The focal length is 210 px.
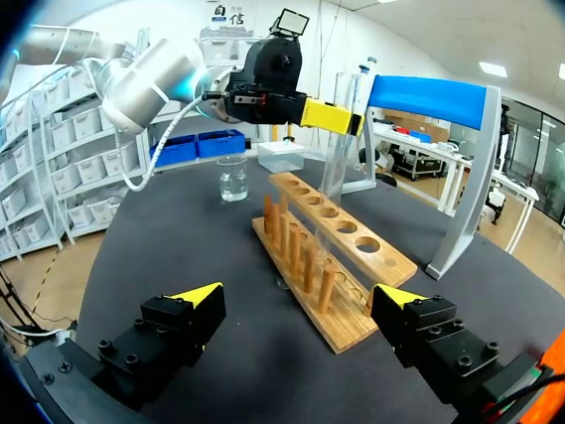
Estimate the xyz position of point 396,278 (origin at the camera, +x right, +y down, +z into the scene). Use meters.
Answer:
(0.081, 0.048, 0.128)

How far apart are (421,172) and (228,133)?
113.68 inches

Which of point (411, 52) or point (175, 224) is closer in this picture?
point (175, 224)

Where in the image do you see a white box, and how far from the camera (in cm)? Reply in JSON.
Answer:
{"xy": [281, 156], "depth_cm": 56.8}

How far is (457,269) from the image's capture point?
8.84 inches

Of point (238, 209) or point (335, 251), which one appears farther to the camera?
point (238, 209)

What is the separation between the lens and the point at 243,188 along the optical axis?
0.44 m

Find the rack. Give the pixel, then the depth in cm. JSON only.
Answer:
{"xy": [348, 242], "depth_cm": 16.9}

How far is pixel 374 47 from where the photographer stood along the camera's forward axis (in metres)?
2.29

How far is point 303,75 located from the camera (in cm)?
219.3

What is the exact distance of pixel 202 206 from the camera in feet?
1.37

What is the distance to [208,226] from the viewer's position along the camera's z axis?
0.35 m

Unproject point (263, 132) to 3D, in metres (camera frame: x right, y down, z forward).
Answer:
(-0.222, -0.890, 2.235)

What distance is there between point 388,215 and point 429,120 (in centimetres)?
468.5

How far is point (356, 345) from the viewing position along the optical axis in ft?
0.53

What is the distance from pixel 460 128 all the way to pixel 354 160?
390.9cm

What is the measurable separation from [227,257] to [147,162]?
1.70 m

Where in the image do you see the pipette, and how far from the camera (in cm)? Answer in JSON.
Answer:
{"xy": [366, 72], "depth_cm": 29.4}

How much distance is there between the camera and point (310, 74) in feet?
7.27

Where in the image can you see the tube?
(334,145)

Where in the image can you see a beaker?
(232,177)
